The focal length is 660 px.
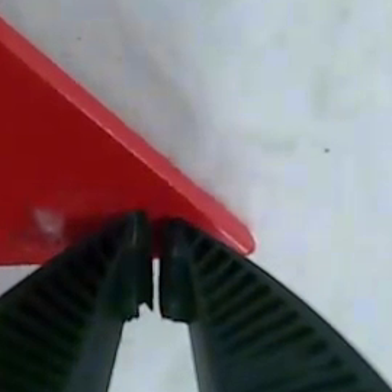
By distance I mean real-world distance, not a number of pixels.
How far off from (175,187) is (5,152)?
3.2 centimetres

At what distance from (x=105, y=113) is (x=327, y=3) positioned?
4.5 centimetres

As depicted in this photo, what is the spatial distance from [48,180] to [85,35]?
2.7cm

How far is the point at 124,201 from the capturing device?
0.123 metres

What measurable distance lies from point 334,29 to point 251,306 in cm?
5.2

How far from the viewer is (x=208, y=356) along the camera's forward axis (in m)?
0.097

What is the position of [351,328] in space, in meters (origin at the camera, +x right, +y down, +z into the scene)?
(0.033, 0.028, 0.145)

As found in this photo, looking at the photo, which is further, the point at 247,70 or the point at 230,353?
the point at 247,70

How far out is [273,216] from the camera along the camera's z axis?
0.133 meters

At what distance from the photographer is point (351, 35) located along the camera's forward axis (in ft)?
0.391

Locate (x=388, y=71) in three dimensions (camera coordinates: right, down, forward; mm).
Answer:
(36, -23, 123)

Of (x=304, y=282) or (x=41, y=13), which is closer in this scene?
(x=41, y=13)

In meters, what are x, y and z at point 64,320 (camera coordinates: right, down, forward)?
(-0.020, 0.018, 0.099)

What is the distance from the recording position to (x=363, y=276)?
0.140 meters

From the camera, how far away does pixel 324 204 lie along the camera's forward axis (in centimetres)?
13.2

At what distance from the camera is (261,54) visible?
119 millimetres

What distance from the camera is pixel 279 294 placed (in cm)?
10.5

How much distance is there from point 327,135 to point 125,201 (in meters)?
0.040

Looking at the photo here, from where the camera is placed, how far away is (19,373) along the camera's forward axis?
0.294ft

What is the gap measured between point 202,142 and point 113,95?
19mm
